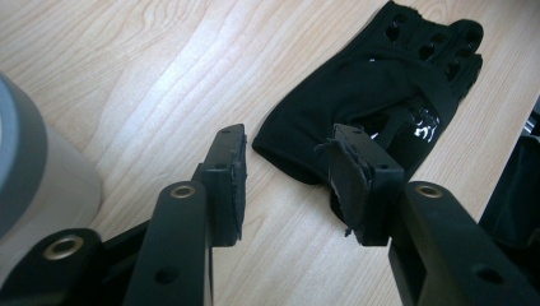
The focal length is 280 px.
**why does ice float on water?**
ice is less dense than liquid water, so it floats.

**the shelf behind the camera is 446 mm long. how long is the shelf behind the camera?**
446 mm

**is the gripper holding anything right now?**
no, its jaws are open with nothing gripped between them.

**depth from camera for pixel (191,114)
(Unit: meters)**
0.185 metres

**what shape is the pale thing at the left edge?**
rounded, like a cylinder

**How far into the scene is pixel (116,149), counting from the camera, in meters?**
0.170 metres

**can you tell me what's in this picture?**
an open black gripper is over a light wood-grain surface with a black fingerless glove on it, a pale rounded object on the left and something dark at the right edge.

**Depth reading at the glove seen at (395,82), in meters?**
0.205 metres

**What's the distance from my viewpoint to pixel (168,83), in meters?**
0.188 metres

